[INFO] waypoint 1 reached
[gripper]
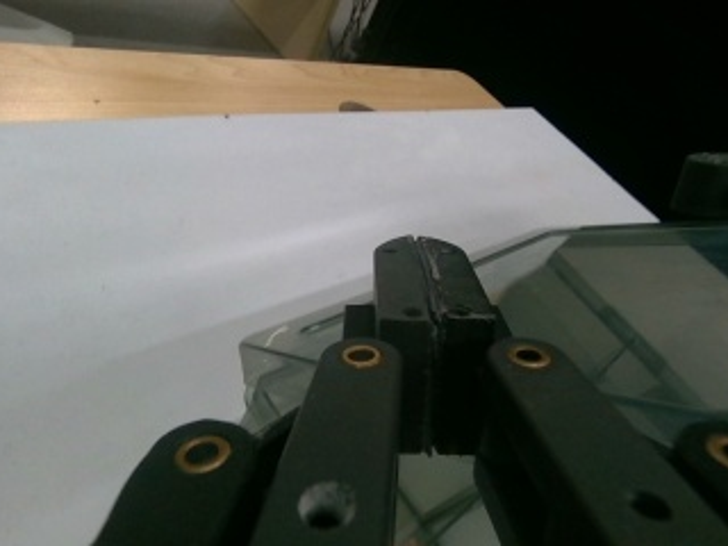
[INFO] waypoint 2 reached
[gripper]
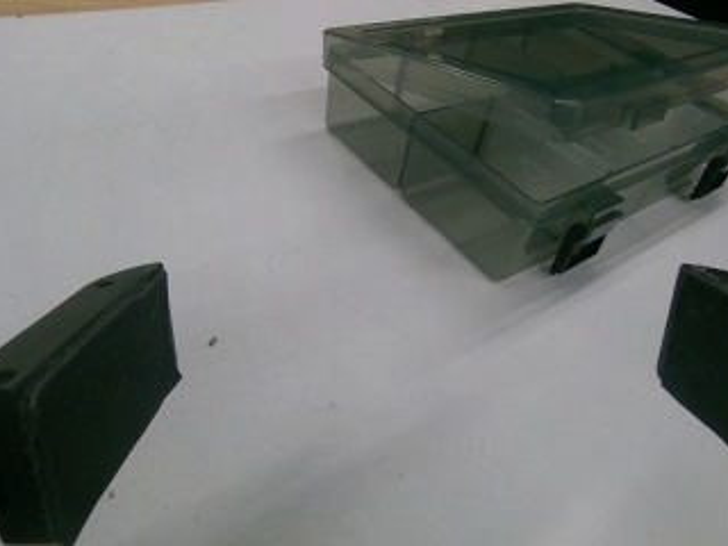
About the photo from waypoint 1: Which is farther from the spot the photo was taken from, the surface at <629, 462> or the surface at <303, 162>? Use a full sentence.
Of the two, the surface at <629, 462> and the surface at <303, 162>, the farther is the surface at <303, 162>.
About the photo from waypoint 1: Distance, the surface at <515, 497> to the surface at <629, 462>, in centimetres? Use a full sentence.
Measured in 3D, the distance from the surface at <515, 497> to the surface at <629, 462> is 2.1 cm.
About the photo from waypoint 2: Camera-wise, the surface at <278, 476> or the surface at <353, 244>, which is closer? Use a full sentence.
Measured from the camera, the closer of the surface at <278, 476> and the surface at <353, 244> is the surface at <278, 476>.
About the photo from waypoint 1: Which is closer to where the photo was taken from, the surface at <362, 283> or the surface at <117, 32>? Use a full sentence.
Comparing the surface at <362, 283> with the surface at <117, 32>, the nearer to the camera is the surface at <362, 283>.
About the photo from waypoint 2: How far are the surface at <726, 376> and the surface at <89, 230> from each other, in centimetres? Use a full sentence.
Going straight from the surface at <726, 376> to the surface at <89, 230> covers 19.6 cm.
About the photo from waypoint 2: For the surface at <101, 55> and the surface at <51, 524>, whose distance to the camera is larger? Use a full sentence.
Measured from the camera, the farther of the surface at <101, 55> and the surface at <51, 524> is the surface at <101, 55>.
